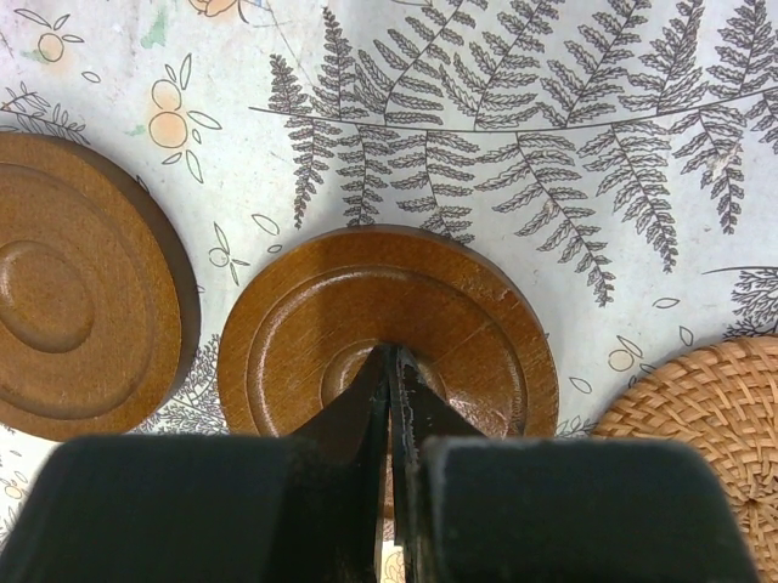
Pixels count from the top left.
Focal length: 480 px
Prompt: Distance of the tan woven coaster at pixel (711, 400) from the gripper fingertips? Roughly is fine. Reply in plain English.
Response: I'd put it at 10 cm.

